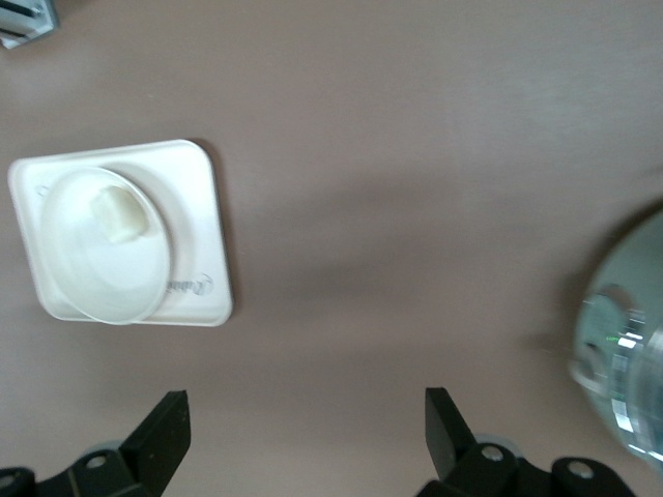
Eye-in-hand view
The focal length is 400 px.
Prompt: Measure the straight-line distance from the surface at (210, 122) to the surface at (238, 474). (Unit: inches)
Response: 18.1

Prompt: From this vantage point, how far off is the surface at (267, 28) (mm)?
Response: 393

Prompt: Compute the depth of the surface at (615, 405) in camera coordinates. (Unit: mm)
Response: 276

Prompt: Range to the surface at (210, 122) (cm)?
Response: 43.4

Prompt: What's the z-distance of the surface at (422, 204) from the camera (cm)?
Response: 39.0

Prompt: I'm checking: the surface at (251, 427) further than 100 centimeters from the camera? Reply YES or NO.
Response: NO

